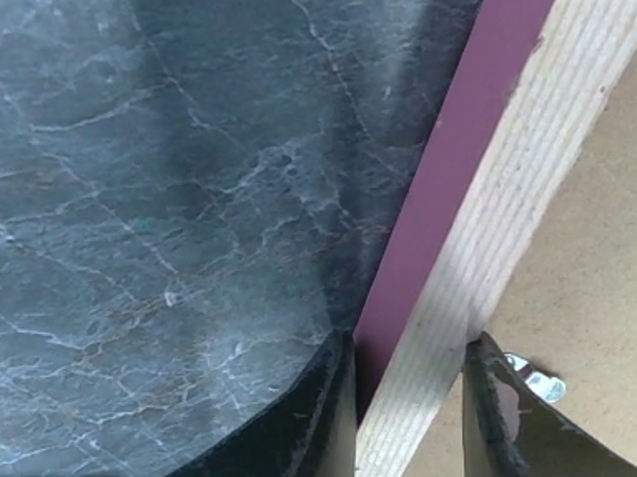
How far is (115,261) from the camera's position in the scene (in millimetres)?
135

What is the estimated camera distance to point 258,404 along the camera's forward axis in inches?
6.62

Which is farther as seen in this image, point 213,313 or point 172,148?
point 213,313

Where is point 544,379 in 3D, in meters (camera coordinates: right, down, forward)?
(0.053, 0.033, 0.162)

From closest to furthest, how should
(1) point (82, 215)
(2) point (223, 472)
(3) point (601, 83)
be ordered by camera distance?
(2) point (223, 472) → (3) point (601, 83) → (1) point (82, 215)

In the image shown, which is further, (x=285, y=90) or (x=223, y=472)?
(x=285, y=90)

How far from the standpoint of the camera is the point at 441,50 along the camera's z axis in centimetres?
11.3

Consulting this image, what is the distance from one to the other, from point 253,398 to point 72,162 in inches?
2.81

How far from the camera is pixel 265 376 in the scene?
16.1 cm

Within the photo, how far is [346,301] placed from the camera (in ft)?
0.489

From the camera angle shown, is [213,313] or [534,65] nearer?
[534,65]

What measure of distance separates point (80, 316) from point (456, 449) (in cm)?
9.6

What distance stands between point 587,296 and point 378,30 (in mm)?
74

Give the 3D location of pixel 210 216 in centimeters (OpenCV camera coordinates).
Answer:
(-1.8, -0.4, 13.0)

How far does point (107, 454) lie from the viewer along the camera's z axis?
17.3 cm

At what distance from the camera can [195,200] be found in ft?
0.418

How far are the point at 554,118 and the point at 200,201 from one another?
0.200 ft

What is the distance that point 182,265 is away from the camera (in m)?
0.137

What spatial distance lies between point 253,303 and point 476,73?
0.212 feet

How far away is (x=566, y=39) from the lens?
3.79 inches

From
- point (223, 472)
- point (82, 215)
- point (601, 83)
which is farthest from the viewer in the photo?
point (82, 215)

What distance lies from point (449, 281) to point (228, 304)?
0.047 meters

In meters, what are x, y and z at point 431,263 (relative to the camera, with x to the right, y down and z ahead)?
(0.019, 0.004, 0.119)
